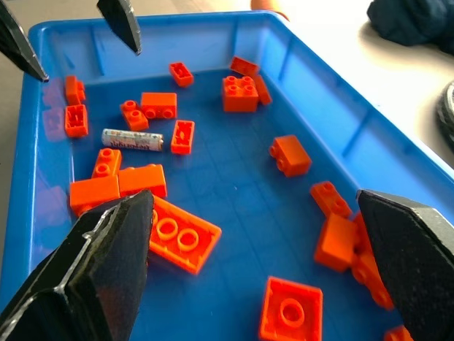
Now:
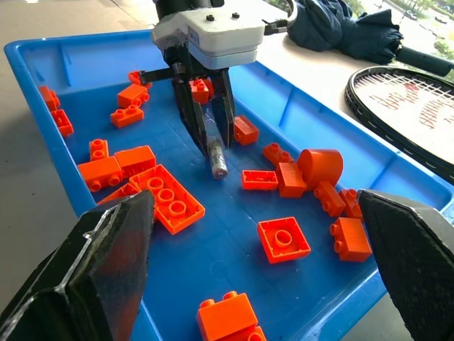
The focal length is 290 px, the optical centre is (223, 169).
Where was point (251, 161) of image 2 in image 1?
[293, 202]
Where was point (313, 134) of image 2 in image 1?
[389, 181]
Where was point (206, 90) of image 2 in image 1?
[255, 95]
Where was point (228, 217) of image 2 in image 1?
[241, 285]
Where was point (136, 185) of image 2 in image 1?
hidden
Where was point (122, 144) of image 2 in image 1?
[137, 156]
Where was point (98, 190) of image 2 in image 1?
hidden
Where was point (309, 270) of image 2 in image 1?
out of view
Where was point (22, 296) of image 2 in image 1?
on the gripper
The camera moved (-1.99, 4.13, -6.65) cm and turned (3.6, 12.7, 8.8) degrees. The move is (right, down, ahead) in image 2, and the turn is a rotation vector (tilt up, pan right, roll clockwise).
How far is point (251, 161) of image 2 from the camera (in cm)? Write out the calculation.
In image 1: (293, 202)
Lens distortion: small
Corrected for the turn = (293, 202) rotated by (-3.6, -12.7, -8.8) degrees = (233, 213)
Disparity in y = 213 − 161 = 52 px
Pixels from centre = 213 − 169 = 44 px
Depth = (focal length × move down − pixels from centre × move ahead) / disparity = (290 × 4.13 − 44 × (-6.65)) / 52 = (1197.7 − (-292.6)) / 52 = 1490.3 / 52 = 28.7 cm
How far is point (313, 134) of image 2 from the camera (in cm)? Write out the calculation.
In image 1: (389, 181)
Lens distortion: small
Corrected for the turn = (389, 181) rotated by (-3.6, -12.7, -8.8) degrees = (314, 179)
Disparity in y = 179 − 134 = 45 px
Pixels from centre = 179 − 169 = 10 px
Depth = (focal length × move down − pixels from centre × move ahead) / disparity = (290 × 4.13 − 10 × (-6.65)) / 45 = (1197.7 − (-66.5)) / 45 = 1264.2 / 45 = 28.1 cm
